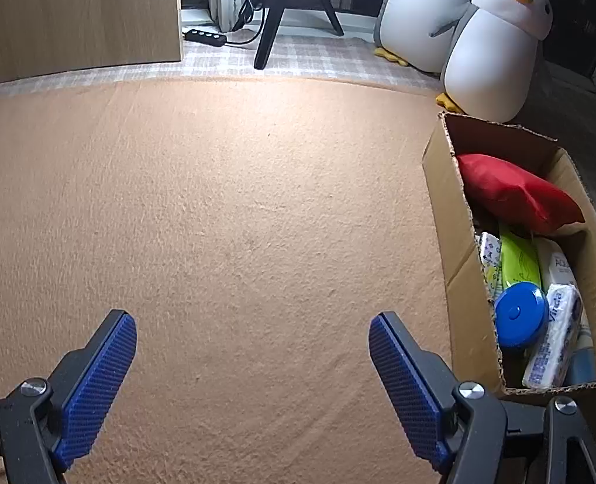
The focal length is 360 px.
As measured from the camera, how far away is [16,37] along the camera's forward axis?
0.359 m

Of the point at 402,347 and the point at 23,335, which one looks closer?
the point at 402,347

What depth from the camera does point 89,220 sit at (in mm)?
283

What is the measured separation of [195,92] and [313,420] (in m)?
0.375

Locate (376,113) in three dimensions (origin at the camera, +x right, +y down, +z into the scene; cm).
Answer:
(9.8, -15.1, 40.6)

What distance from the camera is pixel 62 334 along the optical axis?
8.84 inches

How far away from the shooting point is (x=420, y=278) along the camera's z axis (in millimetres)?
288

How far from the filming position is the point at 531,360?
0.206 metres

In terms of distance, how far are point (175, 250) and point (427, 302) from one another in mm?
207

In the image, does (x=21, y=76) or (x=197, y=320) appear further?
(x=21, y=76)

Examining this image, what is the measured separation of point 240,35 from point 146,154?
0.291 meters

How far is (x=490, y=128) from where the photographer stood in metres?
0.322

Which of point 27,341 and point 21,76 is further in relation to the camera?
point 21,76

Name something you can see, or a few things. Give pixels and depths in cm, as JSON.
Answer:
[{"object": "brown cardboard box", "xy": [438, 189], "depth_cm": 31.3}]

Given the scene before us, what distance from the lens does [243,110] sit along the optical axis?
0.384 meters

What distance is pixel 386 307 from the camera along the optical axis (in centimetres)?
27.1

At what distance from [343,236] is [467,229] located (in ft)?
0.341

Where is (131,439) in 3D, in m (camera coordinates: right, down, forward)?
(-0.104, 0.133, 0.194)
